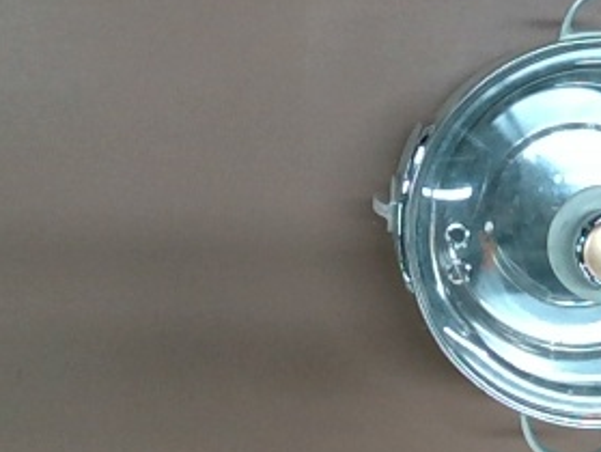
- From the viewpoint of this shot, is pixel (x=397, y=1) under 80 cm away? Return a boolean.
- True
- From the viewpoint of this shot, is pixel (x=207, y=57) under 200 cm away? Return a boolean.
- True
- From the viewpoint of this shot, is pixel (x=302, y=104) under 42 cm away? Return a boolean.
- False
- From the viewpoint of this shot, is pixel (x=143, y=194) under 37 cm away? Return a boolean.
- False
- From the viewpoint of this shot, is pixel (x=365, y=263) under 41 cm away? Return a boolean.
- False
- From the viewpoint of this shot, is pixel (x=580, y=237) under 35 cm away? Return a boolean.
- False
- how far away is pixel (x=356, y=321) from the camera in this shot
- Roughly 65.6 cm
